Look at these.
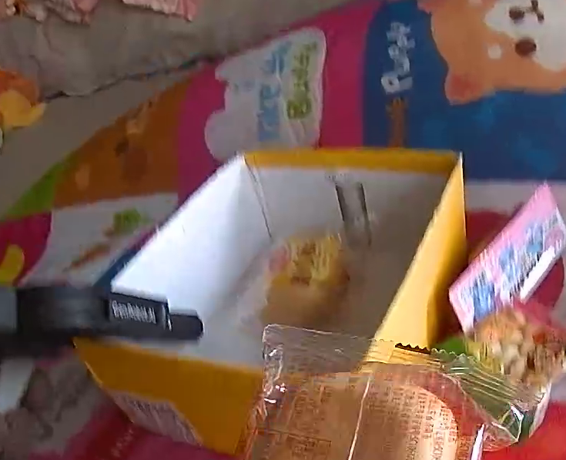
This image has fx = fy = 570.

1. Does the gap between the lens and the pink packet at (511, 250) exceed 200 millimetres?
Yes.
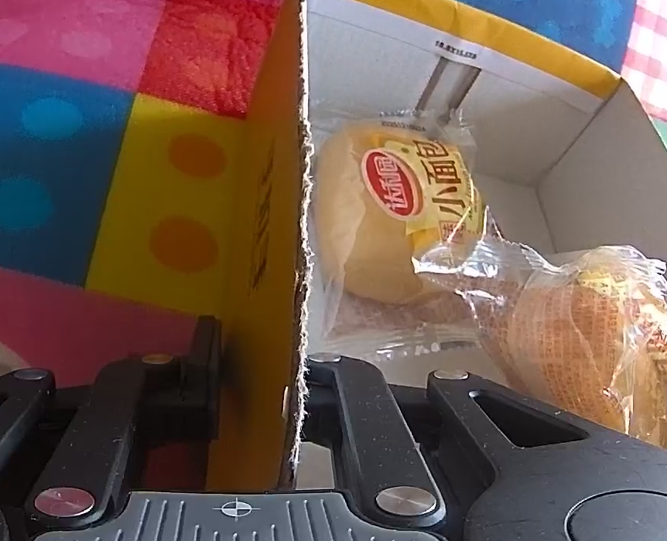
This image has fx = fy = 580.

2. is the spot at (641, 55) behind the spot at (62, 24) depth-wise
Yes.
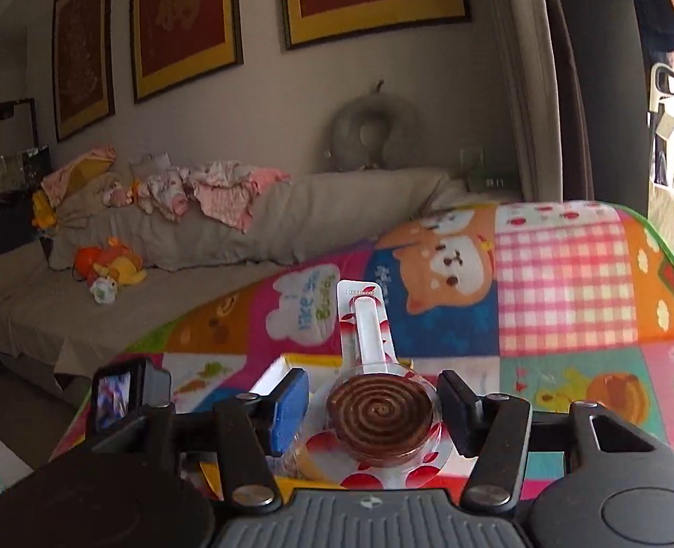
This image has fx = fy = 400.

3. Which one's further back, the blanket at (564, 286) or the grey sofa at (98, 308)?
The grey sofa.
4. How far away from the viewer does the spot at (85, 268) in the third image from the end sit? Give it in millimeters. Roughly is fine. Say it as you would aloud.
Five hundred seventeen millimetres.
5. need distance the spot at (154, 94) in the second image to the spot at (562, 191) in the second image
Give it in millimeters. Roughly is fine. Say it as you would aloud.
One hundred eighty-three millimetres.
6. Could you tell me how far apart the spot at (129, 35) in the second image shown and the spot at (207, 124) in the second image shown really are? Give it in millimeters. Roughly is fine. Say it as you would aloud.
Sixty-six millimetres.
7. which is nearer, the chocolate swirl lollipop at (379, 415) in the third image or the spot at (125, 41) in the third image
The chocolate swirl lollipop at (379, 415) in the third image.
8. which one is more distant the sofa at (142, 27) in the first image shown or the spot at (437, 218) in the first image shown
The sofa at (142, 27) in the first image shown.
